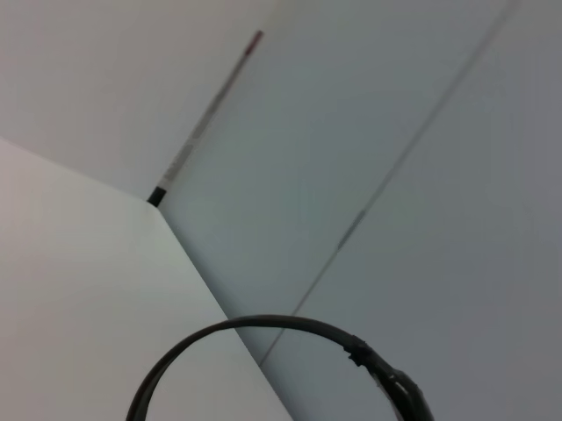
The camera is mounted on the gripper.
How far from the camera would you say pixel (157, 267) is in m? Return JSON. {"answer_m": 0.643}
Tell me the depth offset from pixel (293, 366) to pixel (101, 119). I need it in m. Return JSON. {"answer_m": 0.225}
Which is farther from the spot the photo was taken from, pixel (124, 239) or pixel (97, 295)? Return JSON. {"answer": "pixel (124, 239)"}
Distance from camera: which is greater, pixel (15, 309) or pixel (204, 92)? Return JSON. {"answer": "pixel (204, 92)"}
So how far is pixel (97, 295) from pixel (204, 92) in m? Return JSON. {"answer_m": 0.415}
